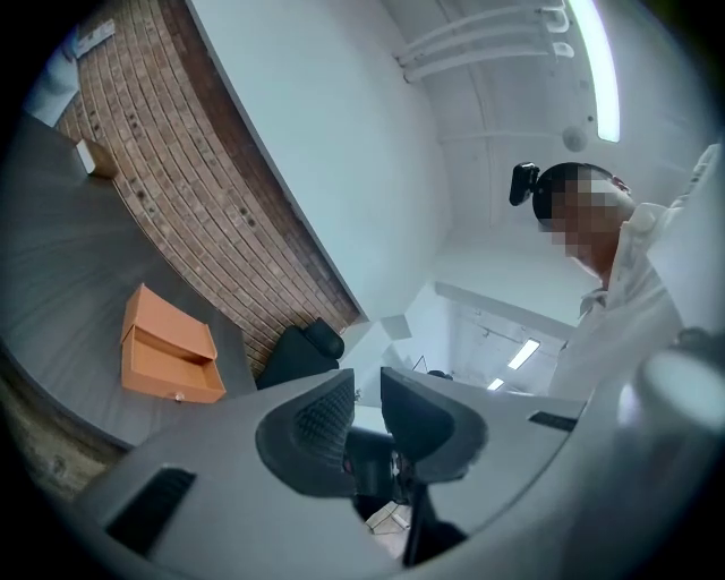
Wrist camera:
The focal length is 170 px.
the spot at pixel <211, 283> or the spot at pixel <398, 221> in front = spot at pixel <211, 283>
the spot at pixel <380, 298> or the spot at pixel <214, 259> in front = spot at pixel <214, 259>
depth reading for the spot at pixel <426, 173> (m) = 1.36
